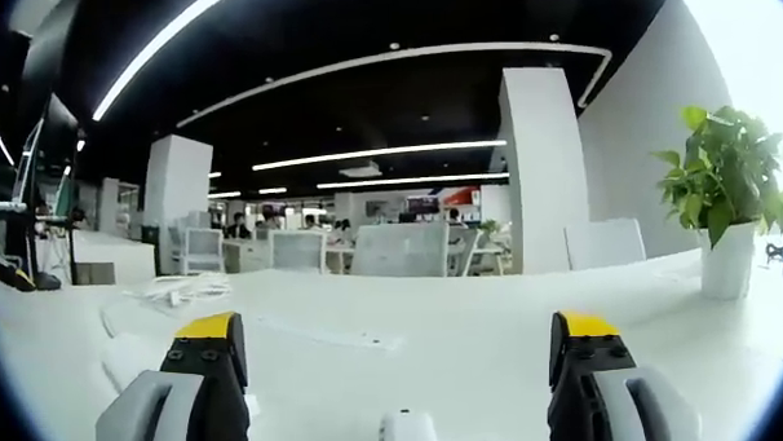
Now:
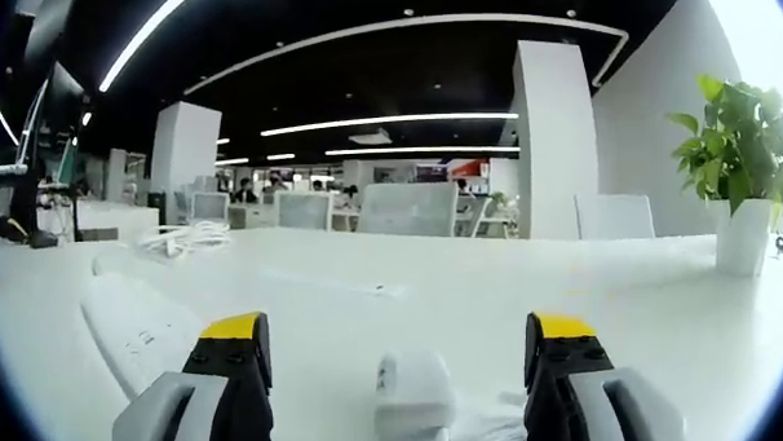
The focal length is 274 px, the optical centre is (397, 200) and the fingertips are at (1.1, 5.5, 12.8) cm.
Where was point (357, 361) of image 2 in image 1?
[359, 417]
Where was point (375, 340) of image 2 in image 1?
[373, 399]
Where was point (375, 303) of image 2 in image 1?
[371, 358]
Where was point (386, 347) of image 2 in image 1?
[384, 406]
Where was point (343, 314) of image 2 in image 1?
[343, 371]
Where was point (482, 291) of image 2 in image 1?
[472, 339]
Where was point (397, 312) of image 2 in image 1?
[392, 367]
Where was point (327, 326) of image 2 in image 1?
[330, 384]
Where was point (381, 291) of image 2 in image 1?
[378, 345]
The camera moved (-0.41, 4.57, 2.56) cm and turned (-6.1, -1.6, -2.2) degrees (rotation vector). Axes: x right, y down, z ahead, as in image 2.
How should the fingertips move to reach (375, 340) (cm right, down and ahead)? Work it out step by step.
In image 1: (373, 399)
Lens distortion: too large to triangulate
Depth ≈ 21.0 cm
Right of the camera ≈ -1.9 cm
Down from the camera ≈ 11.9 cm
From the fingertips = (right, down, depth) - fingertips = (-1.9, 11.9, 21.0) - (1.1, 5.5, 12.8) = (-3.0, 6.4, 8.2) cm
If I closed now, would that point be between the fingertips? no
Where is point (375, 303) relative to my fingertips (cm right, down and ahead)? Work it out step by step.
In image 1: (371, 358)
Lens distortion: too large to triangulate
Depth ≈ 29.8 cm
Right of the camera ≈ -2.5 cm
Down from the camera ≈ 11.8 cm
From the fingertips = (right, down, depth) - fingertips = (-2.5, 11.8, 29.8) - (1.1, 5.5, 12.8) = (-3.6, 6.3, 17.0) cm
If I closed now, would that point be between the fingertips? no
